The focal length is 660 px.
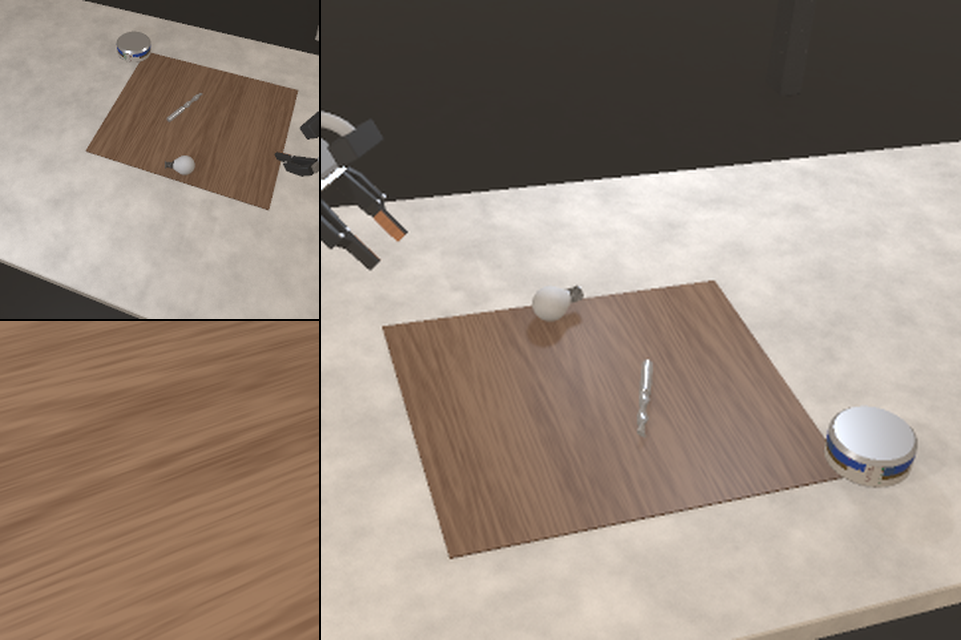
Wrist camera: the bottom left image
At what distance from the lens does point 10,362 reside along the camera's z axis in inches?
12.30

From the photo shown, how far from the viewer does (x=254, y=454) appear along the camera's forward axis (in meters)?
0.295

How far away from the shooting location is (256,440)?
0.300 metres

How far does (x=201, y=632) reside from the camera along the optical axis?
24.0 cm
